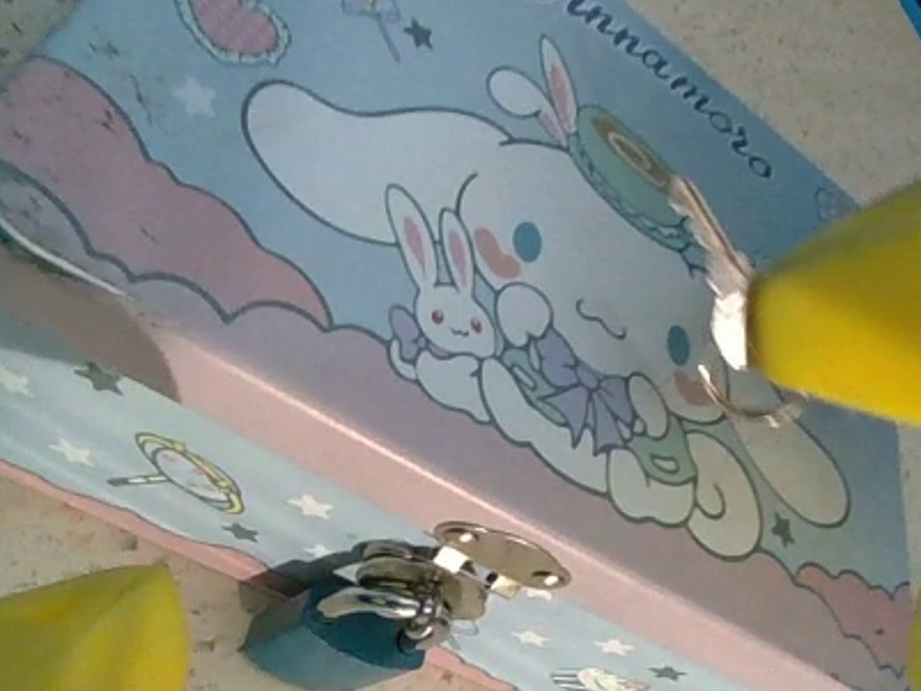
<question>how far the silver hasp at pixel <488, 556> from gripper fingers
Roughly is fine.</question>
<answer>approx. 0.04 metres</answer>
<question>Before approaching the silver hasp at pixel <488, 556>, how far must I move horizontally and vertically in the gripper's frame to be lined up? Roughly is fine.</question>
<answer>0.01 metres to the left; 0.02 metres down</answer>
